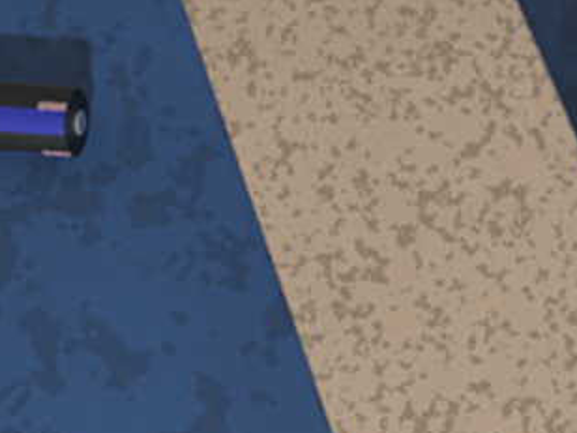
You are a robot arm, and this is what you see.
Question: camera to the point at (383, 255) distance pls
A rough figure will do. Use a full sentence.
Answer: The range from the camera to the point at (383, 255) is 22 centimeters.

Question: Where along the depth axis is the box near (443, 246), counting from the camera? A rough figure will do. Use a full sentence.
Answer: The camera is separated from the box near (443, 246) by 22 centimeters.

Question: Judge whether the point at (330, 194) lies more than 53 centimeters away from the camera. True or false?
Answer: False

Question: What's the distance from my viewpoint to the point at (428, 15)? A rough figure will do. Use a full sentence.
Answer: Relative to the camera, the point at (428, 15) sits at a depth of 24 centimeters.

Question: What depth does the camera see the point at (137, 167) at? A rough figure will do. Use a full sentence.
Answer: Relative to the camera, the point at (137, 167) sits at a depth of 34 centimeters.

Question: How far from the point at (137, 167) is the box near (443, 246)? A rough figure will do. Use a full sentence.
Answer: Measured in 3D, the distance from the box near (443, 246) to the point at (137, 167) is 14 centimeters.

